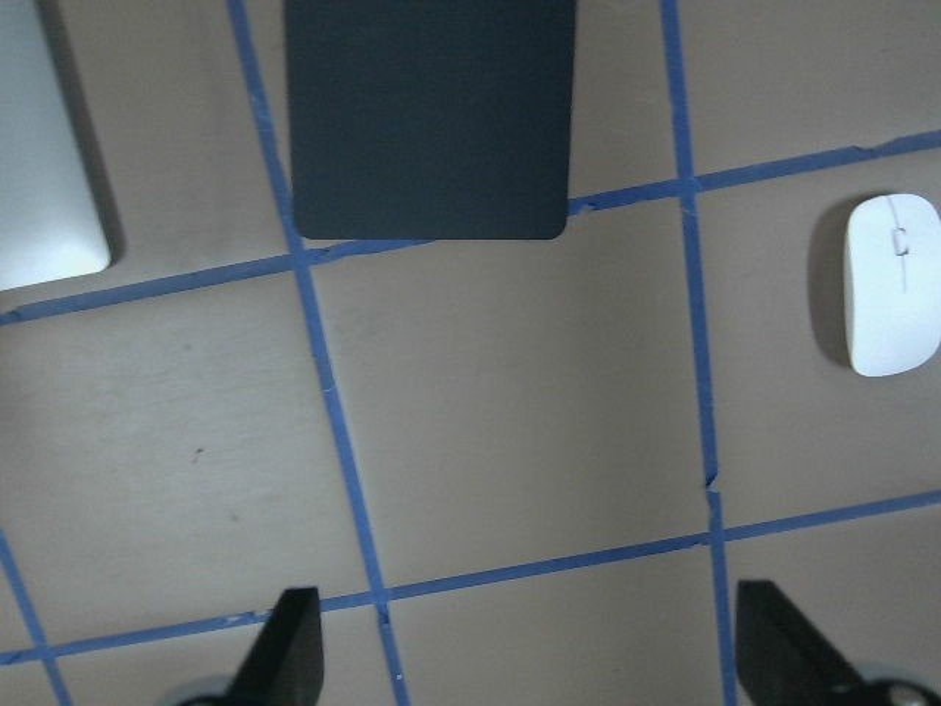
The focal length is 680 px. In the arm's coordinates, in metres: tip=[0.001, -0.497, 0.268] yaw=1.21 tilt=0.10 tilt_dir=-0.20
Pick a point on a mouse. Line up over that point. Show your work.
Mouse: at (893, 228)
Spot straight below the gripper: (485, 351)
Error right in the picture ≈ 0.238 m
Error up in the picture ≈ 0.073 m
Picture right, in the arm's axes = (cos(yaw), sin(yaw)) = (cos(1.21), sin(1.21)) = (0.353, 0.936)
Picture up, in the arm's axes = (-sin(yaw), cos(yaw)) = (-0.936, 0.353)
Move = error right * picture right + error up * picture up = 0.238 * (0.353, 0.936) + 0.073 * (-0.936, 0.353) = (0.016, 0.249) m
Target = tip + move = (0.001, -0.497) + (0.016, 0.249) = (0.017, -0.248) m
Length of the move = sqrt(0.016^2 + 0.249^2) = 0.250 m
Lined up already (within 0.02 m)? 0.250 >= 0.02, so no
